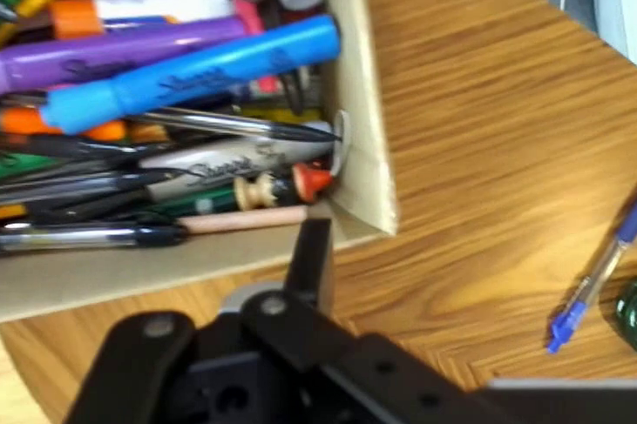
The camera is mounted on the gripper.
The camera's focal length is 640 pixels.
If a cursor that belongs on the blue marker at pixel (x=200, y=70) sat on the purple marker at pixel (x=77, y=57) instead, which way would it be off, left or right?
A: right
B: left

B

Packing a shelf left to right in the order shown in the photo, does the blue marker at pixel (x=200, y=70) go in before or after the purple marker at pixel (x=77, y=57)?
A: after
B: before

A

